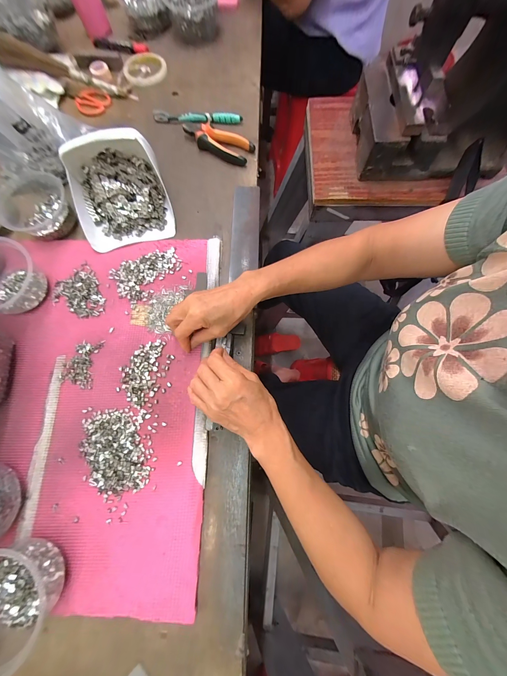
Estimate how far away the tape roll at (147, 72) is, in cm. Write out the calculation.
Edge pixels: (122, 69), (167, 69)
Physical size ≈ 10.3 cm
Size in the image = 167 - 122 = 45 px
Focal length ≈ 240 px
Depth = focal length × physical size / size in the image = 240 × 10.3 / 45 = 54.9 cm
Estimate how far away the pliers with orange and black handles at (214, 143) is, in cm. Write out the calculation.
Edge pixels: (183, 124), (252, 153)
Physical size ≈ 15.2 cm
Size in the image = √((252 - 183)² + (153 - 124)²) = 75 px
Depth = focal length × physical size / size in the image = 240 × 15.2 / 75 = 48.6 cm
